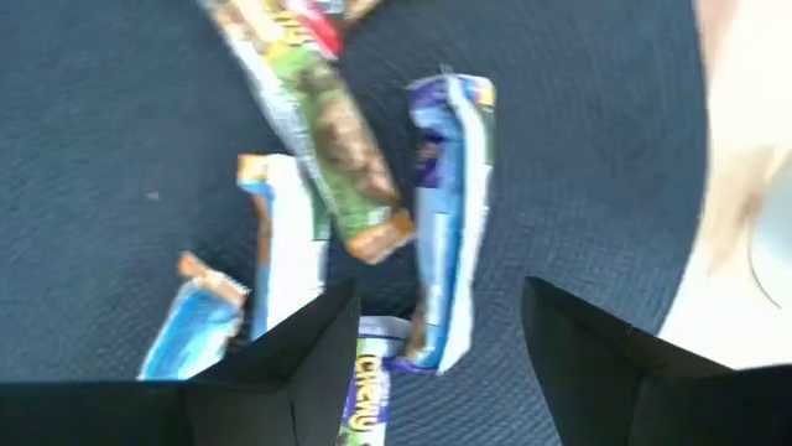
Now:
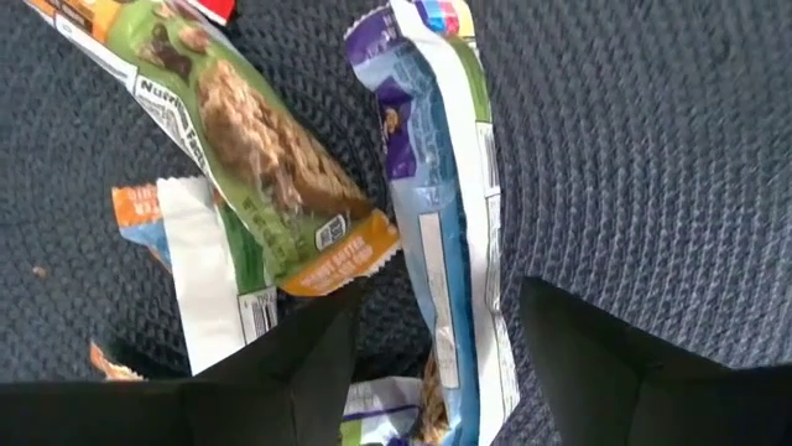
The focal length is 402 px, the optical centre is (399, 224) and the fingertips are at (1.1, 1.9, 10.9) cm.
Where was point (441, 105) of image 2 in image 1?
[464, 150]
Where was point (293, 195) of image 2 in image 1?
[365, 187]
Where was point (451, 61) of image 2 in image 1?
[475, 123]
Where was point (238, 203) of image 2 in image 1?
[329, 184]
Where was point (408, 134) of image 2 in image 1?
[440, 162]
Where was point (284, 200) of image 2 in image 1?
[360, 189]
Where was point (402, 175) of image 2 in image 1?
[429, 186]
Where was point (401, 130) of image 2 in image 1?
[436, 158]
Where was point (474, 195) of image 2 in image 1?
[474, 209]
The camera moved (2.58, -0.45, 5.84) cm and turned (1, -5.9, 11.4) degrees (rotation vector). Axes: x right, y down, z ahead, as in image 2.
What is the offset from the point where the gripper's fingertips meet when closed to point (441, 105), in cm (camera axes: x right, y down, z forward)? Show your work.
Same point in image 1: (464, 150)
Lens distortion: small
Without the rotation = (464, 150) rotated by (-1, 5.9, -11.4) degrees = (491, 140)
Shift in x = 491 - 441 = 50 px
Pixels from centre = 491 - 399 = 92 px
Depth = (focal length * move right - pixels from centre * move ahead) / shift = (402 * 2.58 - 92 * 5.84) / 50 = (1037.16 - 537.28) / 50 = 499.88 / 50 = 10.0 cm
Right of the camera = (x - centre x) * depth / focal length = (441 - 399) * 10.0 / 402 = 1.0 cm
Down from the camera = (y - centre y) * depth / focal length = (105 - 224) * 10.0 / 402 = -3.0 cm
From the fingertips = (right, down, depth) - fingertips = (1.0, -3.0, 10.0) - (1.1, 1.9, 10.9) = (-0.1, -4.9, -0.9) cm
Between the fingers? no
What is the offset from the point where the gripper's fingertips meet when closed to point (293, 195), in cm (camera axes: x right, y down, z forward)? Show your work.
Same point in image 1: (365, 187)
Lens distortion: small
Without the rotation = (365, 187) rotated by (-1, 5.9, -11.4) degrees = (400, 197)
Shift in x = 400 - 293 = 107 px
Pixels from centre = 400 - 399 = 1 px
Depth = (focal length * move right - pixels from centre * move ahead) / shift = (402 * 2.58 - 1 * 5.84) / 107 = (1037.16 - 5.84) / 107 = 1031.32 / 107 = 9.6 cm
Right of the camera = (x - centre x) * depth / focal length = (293 - 399) * 9.6 / 402 = -2.5 cm
Down from the camera = (y - centre y) * depth / focal length = (195 - 224) * 9.6 / 402 = -0.7 cm
From the fingertips = (right, down, depth) - fingertips = (-2.5, -0.7, 9.6) - (1.1, 1.9, 10.9) = (-3.6, -2.6, -1.3) cm
Between the fingers? no
